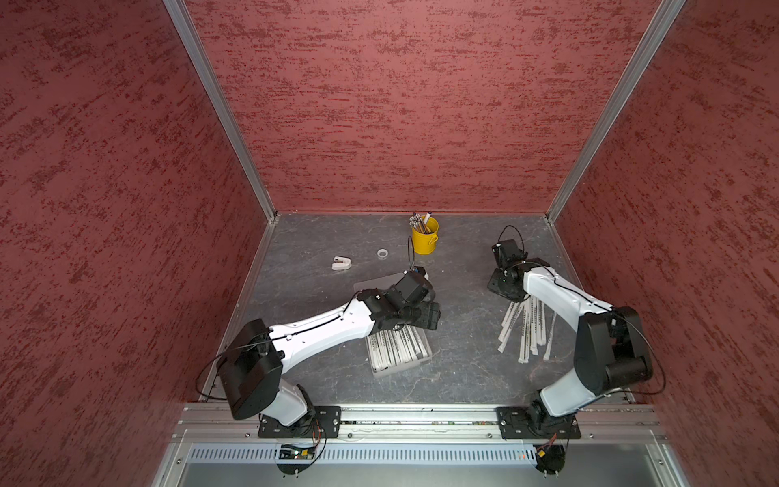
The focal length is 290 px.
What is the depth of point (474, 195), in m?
1.201
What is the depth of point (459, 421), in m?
0.768
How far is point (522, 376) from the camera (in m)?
0.833
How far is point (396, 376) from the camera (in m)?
0.830
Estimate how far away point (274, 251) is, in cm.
112.0
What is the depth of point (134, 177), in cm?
62.3
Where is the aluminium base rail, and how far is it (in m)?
(397, 425), 0.759 m
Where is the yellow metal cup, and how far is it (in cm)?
(422, 243), 106.0 cm
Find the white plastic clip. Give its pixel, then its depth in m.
(339, 263), 1.054 m
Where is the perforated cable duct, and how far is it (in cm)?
(263, 456), 71.4 cm
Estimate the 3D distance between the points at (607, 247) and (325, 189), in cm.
102.0
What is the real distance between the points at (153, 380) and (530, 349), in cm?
97.6
